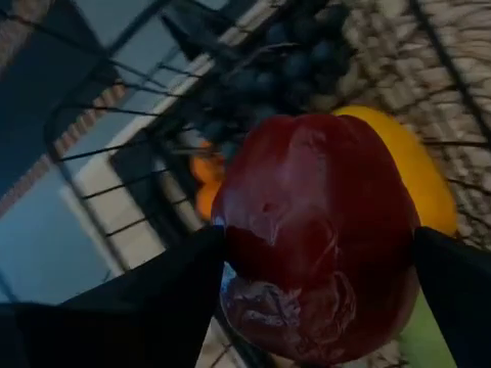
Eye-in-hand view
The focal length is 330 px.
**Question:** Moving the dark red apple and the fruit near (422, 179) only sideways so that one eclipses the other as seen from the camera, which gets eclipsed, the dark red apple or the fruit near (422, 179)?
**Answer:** the fruit

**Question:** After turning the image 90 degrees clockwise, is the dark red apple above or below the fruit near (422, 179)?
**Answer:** above

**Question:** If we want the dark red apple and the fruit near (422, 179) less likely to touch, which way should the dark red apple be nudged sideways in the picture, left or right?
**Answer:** left

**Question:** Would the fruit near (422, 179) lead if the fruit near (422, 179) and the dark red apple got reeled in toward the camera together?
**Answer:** no

